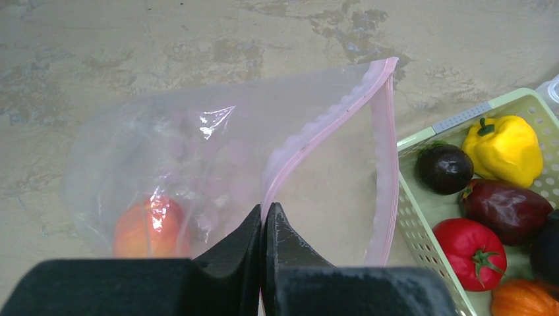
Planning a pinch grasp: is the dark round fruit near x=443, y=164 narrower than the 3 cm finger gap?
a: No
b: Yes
a: No
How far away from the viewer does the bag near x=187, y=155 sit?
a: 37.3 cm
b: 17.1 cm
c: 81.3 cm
a: 37.3 cm
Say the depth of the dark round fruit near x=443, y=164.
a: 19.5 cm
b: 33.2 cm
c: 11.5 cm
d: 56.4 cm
b: 33.2 cm
